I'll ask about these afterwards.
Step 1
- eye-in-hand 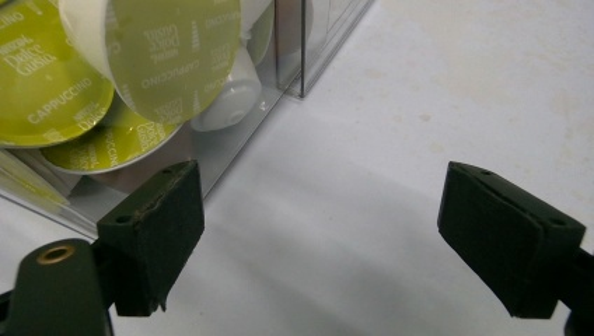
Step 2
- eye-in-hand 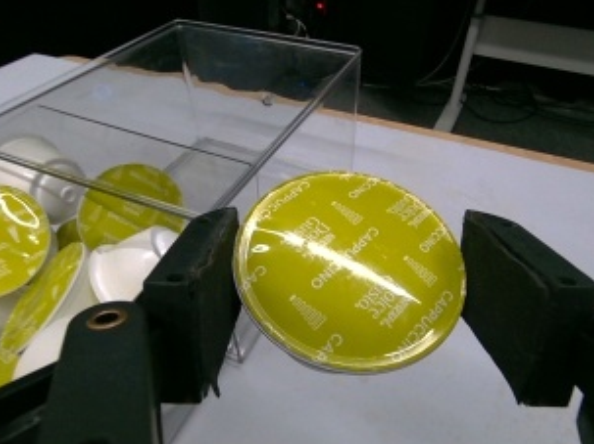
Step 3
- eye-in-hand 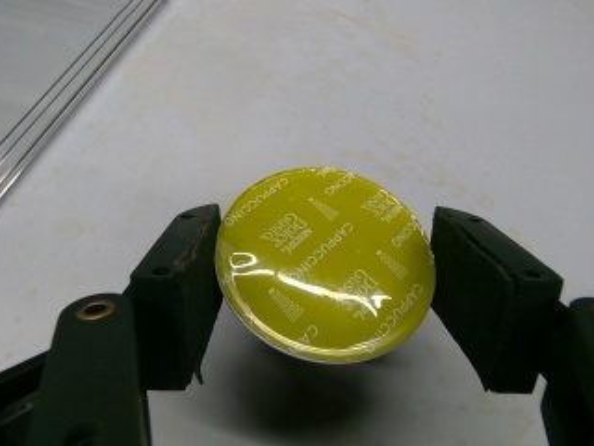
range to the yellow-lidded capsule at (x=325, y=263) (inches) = 3.4
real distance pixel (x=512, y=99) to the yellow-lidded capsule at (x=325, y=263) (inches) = 6.5
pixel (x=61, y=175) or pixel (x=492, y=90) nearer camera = pixel (x=61, y=175)
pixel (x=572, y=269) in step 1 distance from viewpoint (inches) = 2.5
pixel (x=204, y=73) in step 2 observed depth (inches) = 14.0
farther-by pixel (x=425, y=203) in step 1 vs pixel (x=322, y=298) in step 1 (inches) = 0.9
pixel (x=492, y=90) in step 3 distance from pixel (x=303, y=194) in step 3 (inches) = 6.0
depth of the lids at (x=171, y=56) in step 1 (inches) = 3.4
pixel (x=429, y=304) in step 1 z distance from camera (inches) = 4.6
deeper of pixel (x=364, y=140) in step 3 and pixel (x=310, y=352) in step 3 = pixel (x=364, y=140) in step 3
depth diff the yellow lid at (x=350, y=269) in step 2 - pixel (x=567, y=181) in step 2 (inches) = -10.7
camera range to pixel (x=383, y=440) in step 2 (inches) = 8.2
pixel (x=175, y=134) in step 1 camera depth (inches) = 4.2
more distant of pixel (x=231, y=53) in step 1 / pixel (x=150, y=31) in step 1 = pixel (x=231, y=53) in step 1
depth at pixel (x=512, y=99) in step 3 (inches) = 7.8
